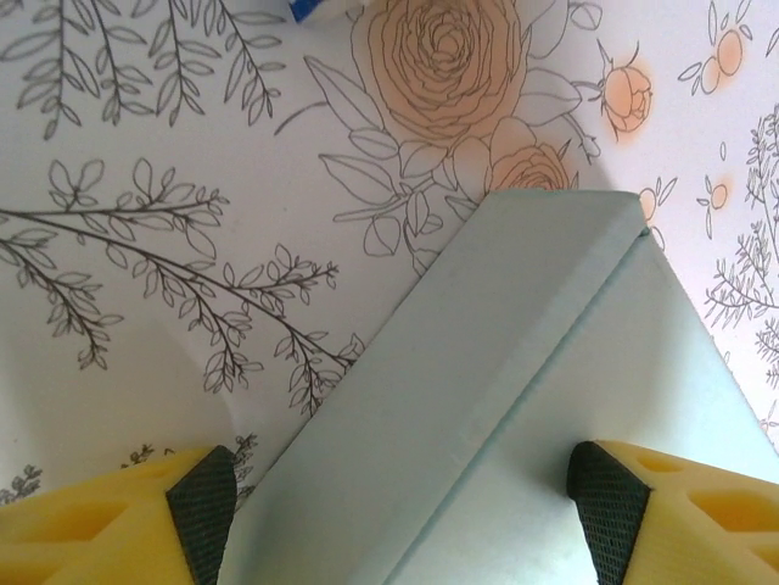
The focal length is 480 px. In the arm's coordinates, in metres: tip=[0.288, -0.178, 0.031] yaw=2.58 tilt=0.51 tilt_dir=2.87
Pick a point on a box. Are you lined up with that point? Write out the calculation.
Box: at (550, 334)
Where the gripper would land: (402, 466)
Error right in the picture ≈ 0.019 m
Error up in the picture ≈ 0.031 m
Picture right, in the arm's axes = (cos(yaw), sin(yaw)) = (cos(2.58), sin(2.58)) = (-0.846, 0.533)
Picture up, in the arm's axes = (-sin(yaw), cos(yaw)) = (-0.533, -0.846)
Move = error right × picture right + error up × picture up = 0.019 × (-0.846, 0.533) + 0.031 × (-0.533, -0.846) = (-0.033, -0.016) m
New position = tip + move = (0.288, -0.178) + (-0.033, -0.016) = (0.255, -0.194) m
Length of the move = √((-0.033)² + (-0.016)²) = 0.037 m
Lined up (within 0.02 m)? 0.037 ≥ 0.02, so no
